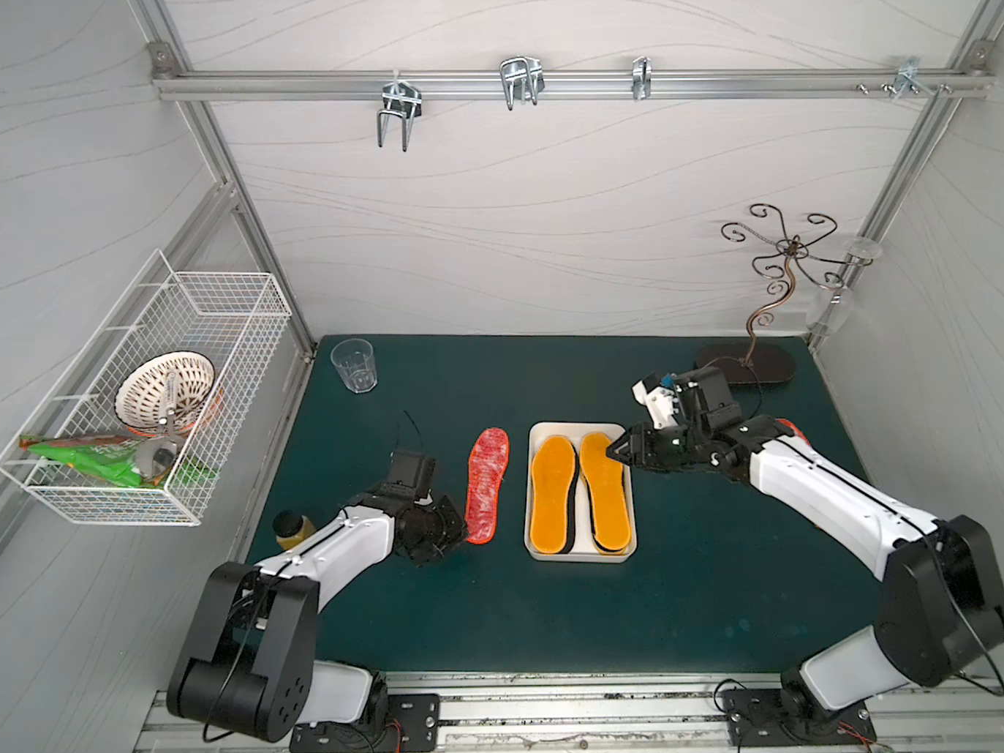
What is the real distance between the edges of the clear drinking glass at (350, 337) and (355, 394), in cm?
12.0
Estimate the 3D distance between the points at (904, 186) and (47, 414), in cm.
132.4
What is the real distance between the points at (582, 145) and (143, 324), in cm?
72.4
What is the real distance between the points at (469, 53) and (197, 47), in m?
0.413
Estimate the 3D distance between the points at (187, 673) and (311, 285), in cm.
86.9
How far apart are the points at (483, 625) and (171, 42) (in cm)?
99.0
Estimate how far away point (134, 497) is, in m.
0.566
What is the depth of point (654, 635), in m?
0.835
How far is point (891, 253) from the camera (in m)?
1.016
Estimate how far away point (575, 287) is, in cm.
117.5
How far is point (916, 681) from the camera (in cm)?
46.6
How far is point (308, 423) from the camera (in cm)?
109.8
